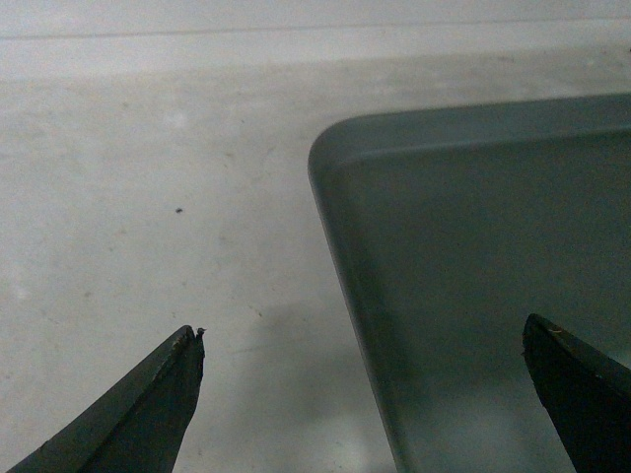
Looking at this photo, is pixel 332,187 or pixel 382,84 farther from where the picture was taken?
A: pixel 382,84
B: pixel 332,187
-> A
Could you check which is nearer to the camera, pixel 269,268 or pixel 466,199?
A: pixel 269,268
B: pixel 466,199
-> A
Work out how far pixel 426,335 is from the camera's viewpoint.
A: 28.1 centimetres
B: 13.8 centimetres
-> B
